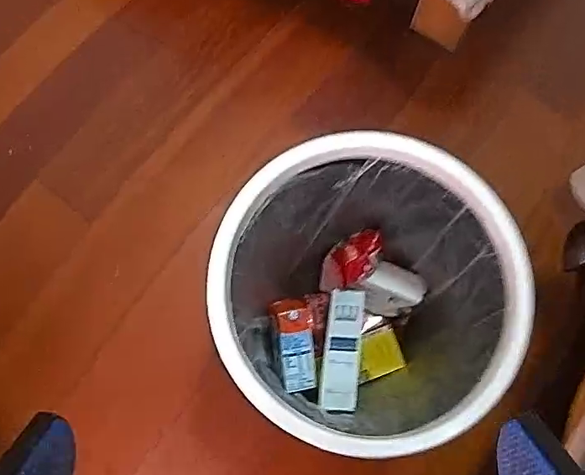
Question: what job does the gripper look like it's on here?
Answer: It looks like it's putting small items into a bin or taking them out.

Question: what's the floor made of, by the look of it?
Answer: Reddish-brown wood planks

Question: If I'm looking through this camera, how far away is the spot at <573, 30>? Round it. Answer in a sentence.
Answer: Measured from the camera, the spot at <573, 30> is 82 cm away.

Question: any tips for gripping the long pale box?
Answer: Pinch it lightly across its narrow sides so the carton doesn't get crushed.

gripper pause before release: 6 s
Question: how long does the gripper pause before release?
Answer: It pauses for 6 s before release.

Question: How far away does the yellow packet at <383, 354> sit from the point where this was shot? Round it. Answer in a sentence.
Answer: Looking through the camera, the yellow packet at <383, 354> is about 54 cm away.

